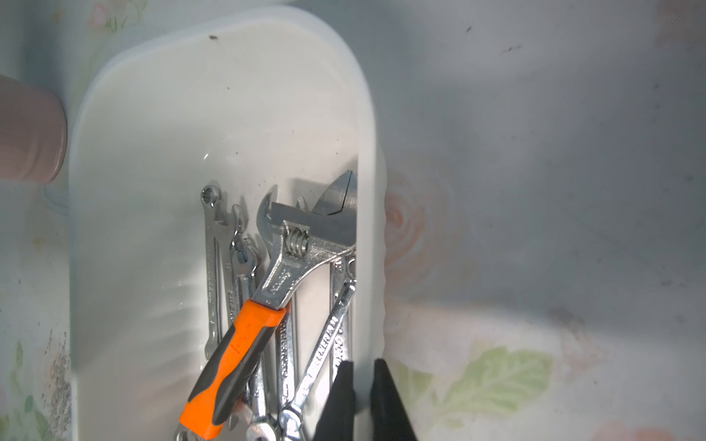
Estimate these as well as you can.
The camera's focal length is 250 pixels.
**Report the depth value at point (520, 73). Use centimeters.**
12.1 cm.

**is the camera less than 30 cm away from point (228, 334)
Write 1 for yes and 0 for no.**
1

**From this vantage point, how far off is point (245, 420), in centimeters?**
16.0 cm.

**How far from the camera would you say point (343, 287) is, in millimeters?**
143 mm.

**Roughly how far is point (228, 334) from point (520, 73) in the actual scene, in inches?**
8.0 in.

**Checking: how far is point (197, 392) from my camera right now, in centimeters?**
14.0 cm.

